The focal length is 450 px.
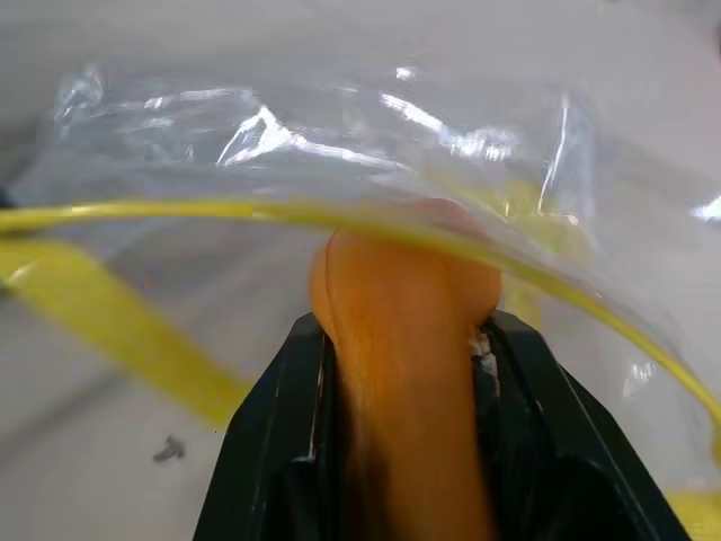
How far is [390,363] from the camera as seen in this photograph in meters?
0.07

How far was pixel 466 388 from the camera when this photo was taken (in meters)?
0.07

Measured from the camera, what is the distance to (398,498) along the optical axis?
60 mm

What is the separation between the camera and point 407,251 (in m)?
0.08

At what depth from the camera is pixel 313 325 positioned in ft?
0.26

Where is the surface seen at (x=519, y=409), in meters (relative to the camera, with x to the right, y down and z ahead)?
(0.023, 0.020, 0.064)

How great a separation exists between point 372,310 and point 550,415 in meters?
0.03

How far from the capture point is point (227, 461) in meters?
0.06

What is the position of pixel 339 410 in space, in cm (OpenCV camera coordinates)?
(-0.3, 2.1, 6.9)

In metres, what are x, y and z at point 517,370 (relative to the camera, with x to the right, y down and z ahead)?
(0.024, 0.015, 0.067)

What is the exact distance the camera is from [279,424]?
0.197ft

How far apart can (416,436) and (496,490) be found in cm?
1.5

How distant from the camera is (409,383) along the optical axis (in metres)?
0.07

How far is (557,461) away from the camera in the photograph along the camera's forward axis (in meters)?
0.06

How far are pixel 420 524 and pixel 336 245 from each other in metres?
0.04

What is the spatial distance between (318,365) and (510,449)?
0.03 meters

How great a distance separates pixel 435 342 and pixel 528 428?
0.02m

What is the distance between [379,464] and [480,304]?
0.03 m
